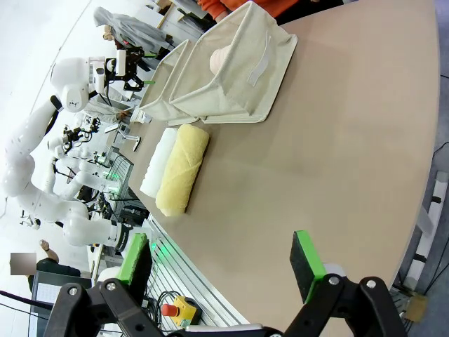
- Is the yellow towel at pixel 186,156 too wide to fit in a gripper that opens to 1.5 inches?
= yes
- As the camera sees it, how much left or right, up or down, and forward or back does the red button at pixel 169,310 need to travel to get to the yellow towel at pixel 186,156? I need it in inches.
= right by 2.5, up by 16.6, back by 1.5
